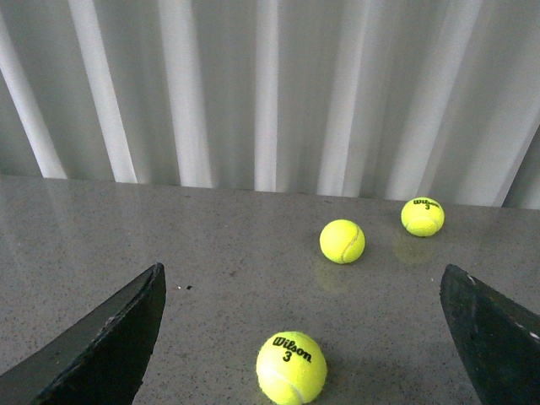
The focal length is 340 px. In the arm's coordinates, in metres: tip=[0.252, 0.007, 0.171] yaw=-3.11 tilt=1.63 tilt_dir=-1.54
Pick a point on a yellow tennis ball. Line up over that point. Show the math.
Yellow tennis ball: at (290, 367)
Spot straight below the gripper: below the image
Gap right in the image ≈ 0.016 m
Gap up in the image ≈ 0.127 m
Image right, in the arm's axes = (cos(yaw), sin(yaw)) = (cos(-3.11), sin(-3.11)) = (-1.000, -0.032)
Image up, in the arm's axes = (-sin(yaw), cos(yaw)) = (0.032, -1.000)
Move = gap right × image right + gap up × image up = 0.016 × (-1.000, -0.032) + 0.127 × (0.032, -1.000) = (-0.012, -0.128) m
Target = tip + move = (0.252, 0.007) + (-0.012, -0.128) = (0.240, -0.121) m
Distance to move = √((-0.012)² + (-0.128)²) = 0.129 m
Lined up before the move (within 0.02 m)? 0.129 ≥ 0.02, so no
